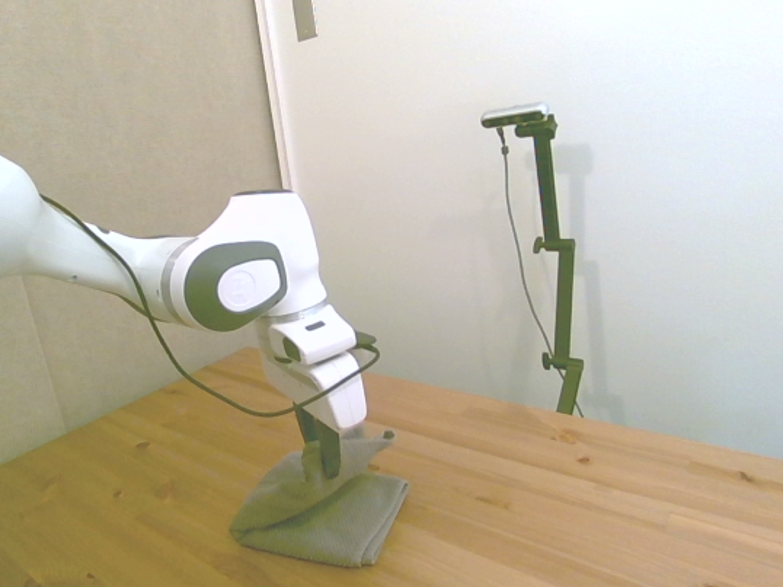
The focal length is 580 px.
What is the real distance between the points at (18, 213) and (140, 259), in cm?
18.5
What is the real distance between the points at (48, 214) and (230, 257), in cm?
16.4
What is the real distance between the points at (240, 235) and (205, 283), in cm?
6.4
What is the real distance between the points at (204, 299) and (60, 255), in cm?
14.6
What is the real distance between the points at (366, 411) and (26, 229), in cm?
35.7
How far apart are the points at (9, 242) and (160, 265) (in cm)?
16.3
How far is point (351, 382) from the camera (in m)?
0.590
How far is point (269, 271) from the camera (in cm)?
56.3
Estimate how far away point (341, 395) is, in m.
0.584
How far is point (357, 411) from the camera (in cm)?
59.4
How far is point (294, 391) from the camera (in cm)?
67.5
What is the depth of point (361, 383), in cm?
59.5
